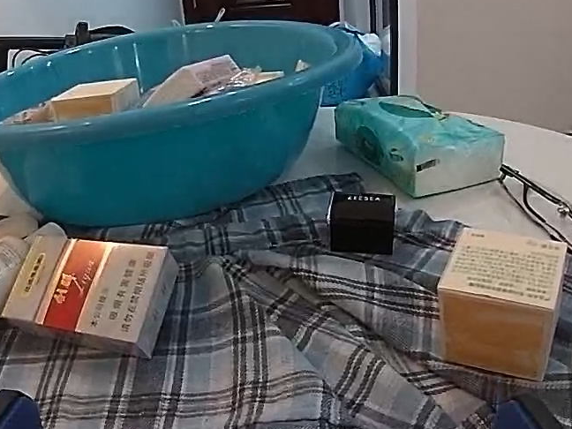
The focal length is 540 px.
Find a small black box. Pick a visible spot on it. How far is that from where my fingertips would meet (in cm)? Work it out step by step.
Where the fingertips would meet: pixel (267, 389), depth ~ 12.9 cm
Small black box: pixel (361, 221), depth ~ 31.9 cm
Ahead = object depth - fingertip depth = 31.9 - 12.9 = 19.0 cm
Right of the fingertips ~ 5.7 cm
Down from the fingertips ~ -4.7 cm
Total distance = sqrt(ahead**2 + right**2 + down**2) = sqrt(19.0**2 + 5.7**2 + (-4.7)**2) = 20.4 cm
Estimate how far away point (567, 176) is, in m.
0.402
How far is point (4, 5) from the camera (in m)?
1.459
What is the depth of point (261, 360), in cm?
25.1
